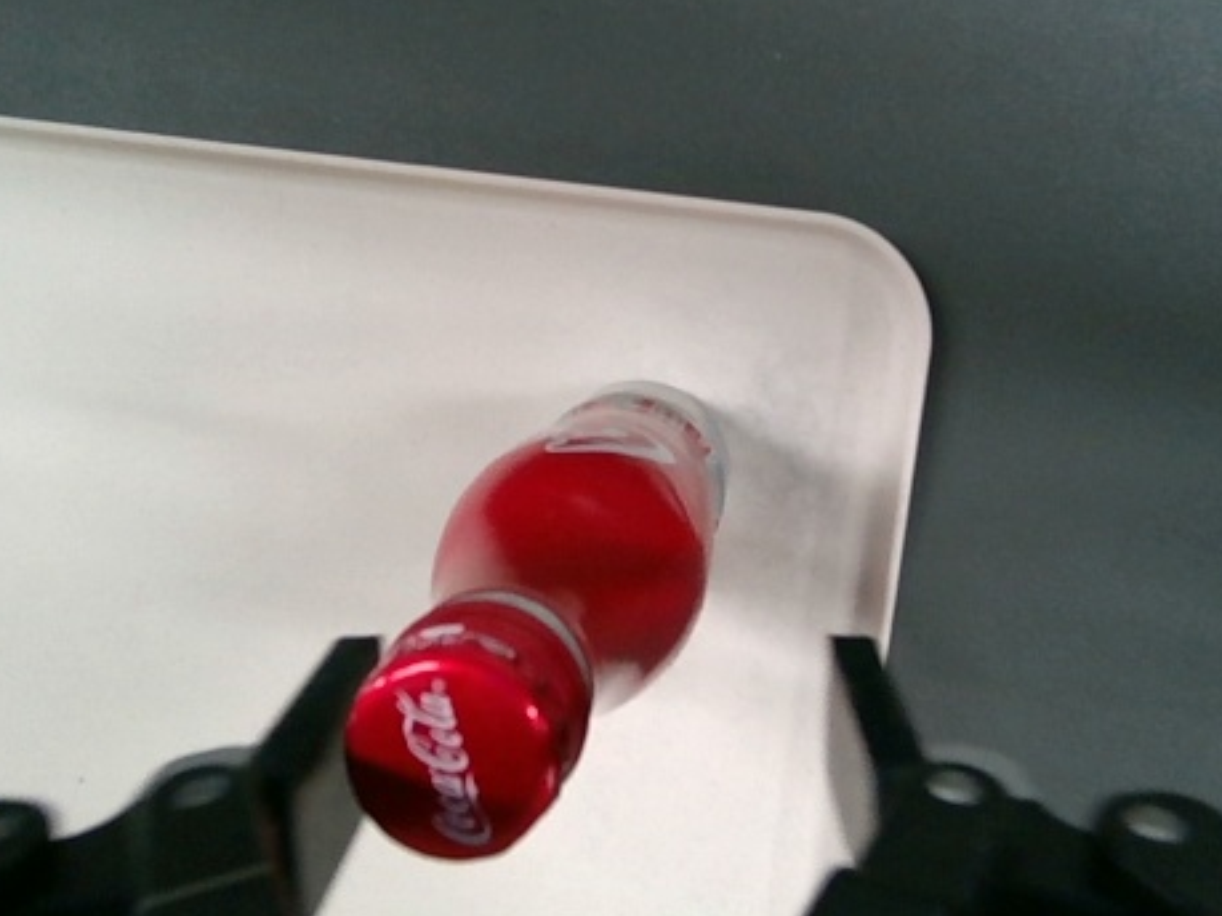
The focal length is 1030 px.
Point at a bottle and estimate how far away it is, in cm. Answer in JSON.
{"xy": [571, 571], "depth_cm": 16.0}
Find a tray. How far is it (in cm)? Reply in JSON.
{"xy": [150, 406], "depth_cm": 30.2}
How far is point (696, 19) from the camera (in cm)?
28.6
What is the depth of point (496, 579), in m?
0.16
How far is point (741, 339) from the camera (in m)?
0.29
